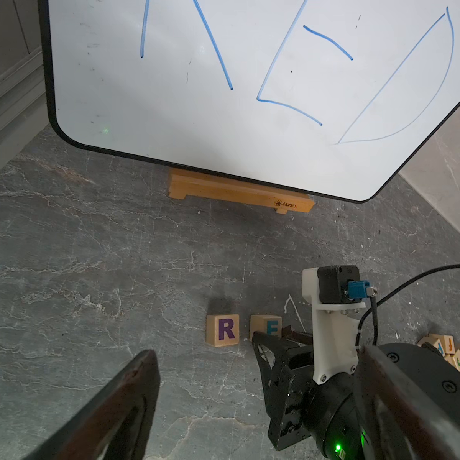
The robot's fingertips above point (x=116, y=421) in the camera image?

yes

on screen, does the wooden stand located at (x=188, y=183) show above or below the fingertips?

above

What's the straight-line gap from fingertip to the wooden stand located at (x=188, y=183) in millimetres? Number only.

209

